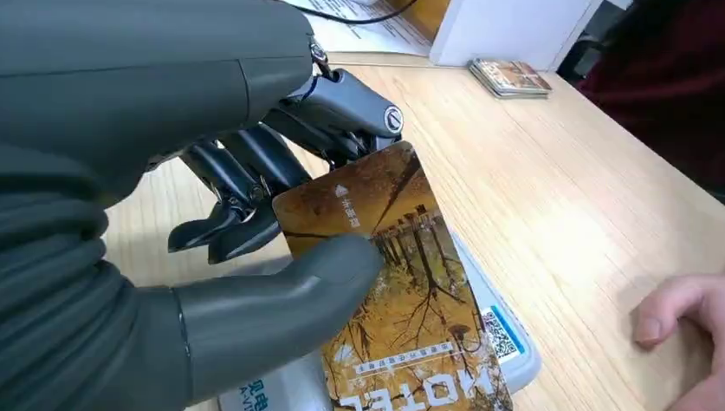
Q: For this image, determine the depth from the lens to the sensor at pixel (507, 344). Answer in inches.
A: 5.9 in
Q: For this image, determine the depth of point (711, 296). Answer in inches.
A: 7.7 in
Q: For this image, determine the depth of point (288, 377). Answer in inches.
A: 4.8 in
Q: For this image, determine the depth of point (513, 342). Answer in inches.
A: 6.0 in
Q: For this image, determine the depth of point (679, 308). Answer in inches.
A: 7.7 in
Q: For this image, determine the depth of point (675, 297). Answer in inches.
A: 7.8 in
